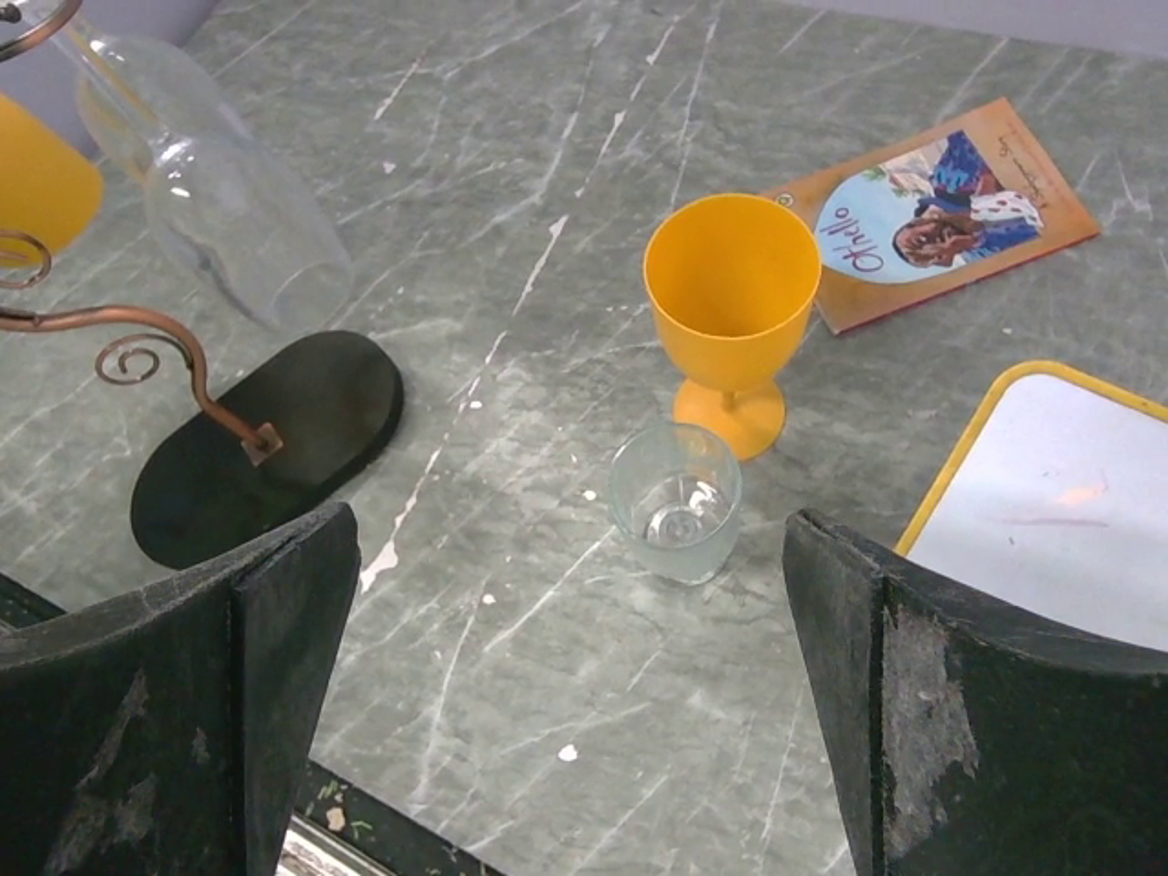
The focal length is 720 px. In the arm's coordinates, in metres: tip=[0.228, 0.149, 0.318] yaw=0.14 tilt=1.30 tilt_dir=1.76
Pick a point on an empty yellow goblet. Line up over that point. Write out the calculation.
Empty yellow goblet: at (730, 302)
Going straight down, the gripper lands at: (686, 668)
Offset right in the image ~ 0.040 m
Offset up in the image ~ 0.186 m
Image right, in the arm's axes = (cos(yaw), sin(yaw)) = (cos(0.14), sin(0.14)) = (0.990, 0.140)
Image up, in the arm's axes = (-sin(yaw), cos(yaw)) = (-0.140, 0.990)
Move = offset right * image right + offset up * image up = 0.040 * (0.990, 0.140) + 0.186 * (-0.140, 0.990) = (0.014, 0.190) m
Target = tip + move = (0.228, 0.149) + (0.014, 0.190) = (0.242, 0.339) m
Distance to move = sqrt(0.014**2 + 0.190**2) = 0.191 m
Already lined up (within 0.02 m)? 0.191 >= 0.02, so no
